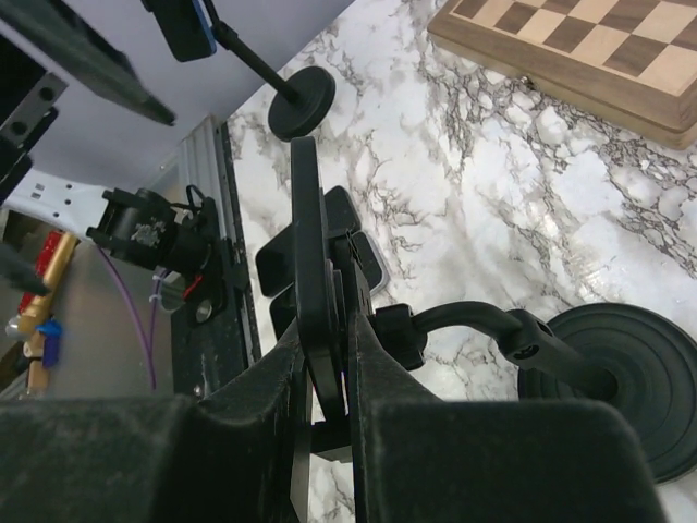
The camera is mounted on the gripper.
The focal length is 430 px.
* **point <339, 484> depth (from camera):** 15 in.
* **point <444, 70> to point <102, 32> dist:** 19 in.
* **point <660, 305> distance from lens:** 11 in.
* **larger camera distance point <344, 215> or point <207, 309>:** Point <207, 309>.
* **point-to-point distance point <455, 29>–point <344, 215>:** 9 in.
* **d(point <339, 484>, point <660, 305>):** 11 in.
